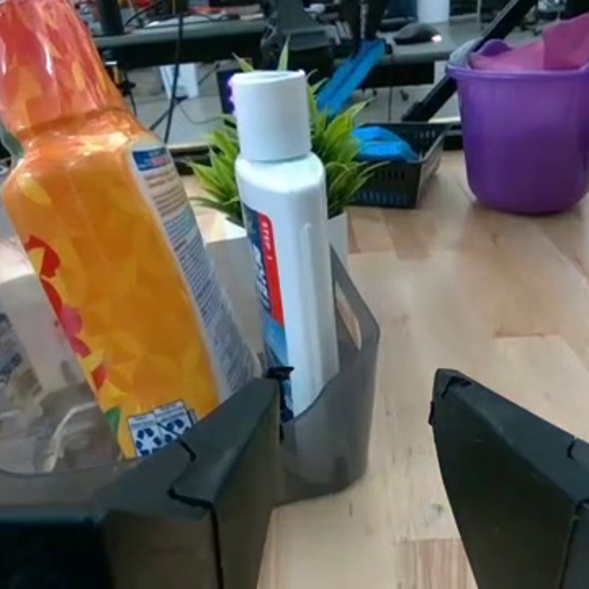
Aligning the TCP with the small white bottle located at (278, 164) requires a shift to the left.
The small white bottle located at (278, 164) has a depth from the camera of 18.9 cm.
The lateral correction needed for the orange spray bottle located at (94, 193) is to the left.
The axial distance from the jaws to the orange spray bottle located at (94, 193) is 9.6 cm.
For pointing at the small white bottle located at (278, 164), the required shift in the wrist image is up.
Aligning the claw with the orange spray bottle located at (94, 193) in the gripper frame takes 8.9 cm to the left and 2.6 cm up.
